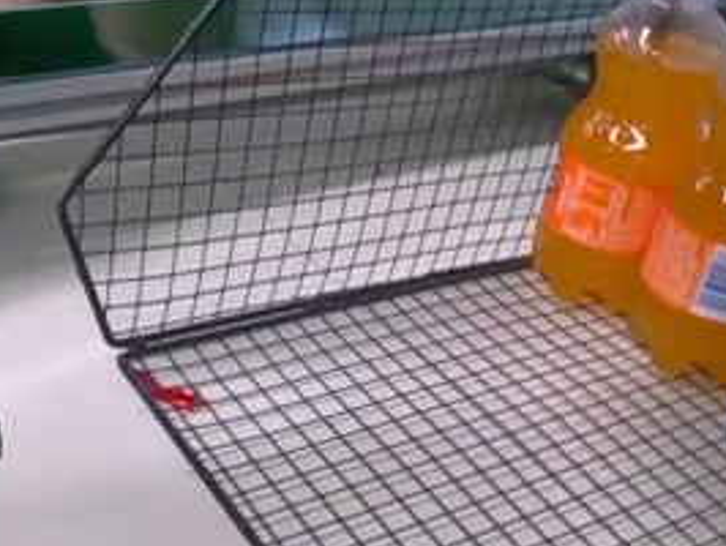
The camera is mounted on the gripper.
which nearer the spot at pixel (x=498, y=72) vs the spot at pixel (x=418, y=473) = the spot at pixel (x=418, y=473)
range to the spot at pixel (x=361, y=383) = 419 millimetres
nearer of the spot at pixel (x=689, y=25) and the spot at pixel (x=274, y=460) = the spot at pixel (x=274, y=460)
